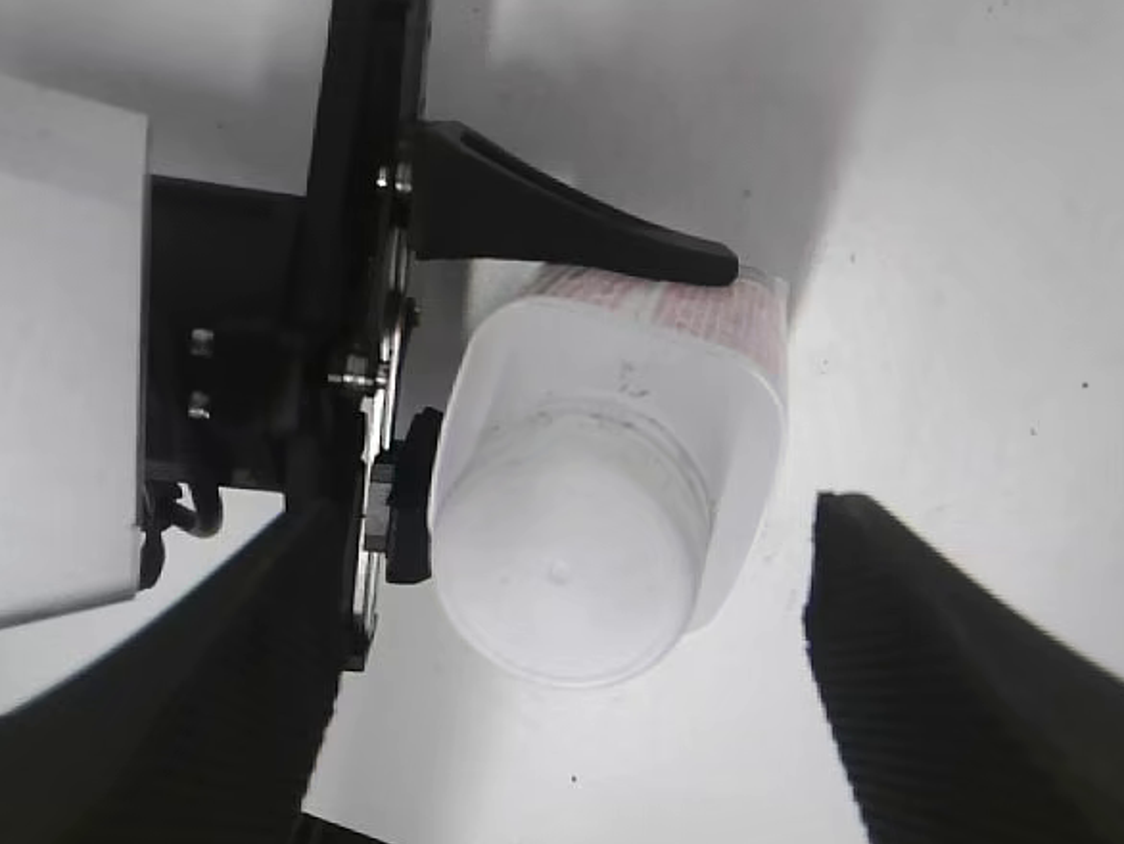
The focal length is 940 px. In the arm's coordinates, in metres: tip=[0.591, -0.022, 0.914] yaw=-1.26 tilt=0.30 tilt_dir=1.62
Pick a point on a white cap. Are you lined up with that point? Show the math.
White cap: pixel (572, 530)
Where the gripper would land: (591, 541)
Offset right in the image ≈ -0.003 m
Offset up in the image ≈ 0.002 m
Image right, in the arm's axes = (cos(yaw), sin(yaw)) = (cos(-1.26), sin(-1.26)) = (0.306, -0.952)
Image up, in the arm's axes = (-sin(yaw), cos(yaw)) = (0.952, 0.306)
Move = offset right × image right + offset up × image up = -0.003 × (0.306, -0.952) + 0.002 × (0.952, 0.306) = (0.001, 0.003) m
New position = tip + move = (0.591, -0.022) + (0.001, 0.003) = (0.592, -0.019) m
Distance to move = √(0.001² + 0.003²) = 0.003 m
Lined up (within 0.02 m)? 0.003 < 0.02, so yes
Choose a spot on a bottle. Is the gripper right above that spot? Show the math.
Bottle: pixel (610, 447)
Where the gripper would land: (591, 541)
Offset right in the image ≈ 0.000 m
Offset up in the image ≈ 0.010 m
Image right, in the arm's axes = (cos(yaw), sin(yaw)) = (cos(-1.26), sin(-1.26)) = (0.306, -0.952)
Image up, in the arm's axes = (-sin(yaw), cos(yaw)) = (0.952, 0.306)
Move = offset right × image right + offset up × image up = 0.000 × (0.306, -0.952) + 0.010 × (0.952, 0.306) = (0.010, 0.003) m
New position = tip + move = (0.591, -0.022) + (0.010, 0.003) = (0.601, -0.019) m
Distance to move = √(0.010² + 0.003²) = 0.010 m
Lined up (within 0.02 m)? 0.010 < 0.02, so yes
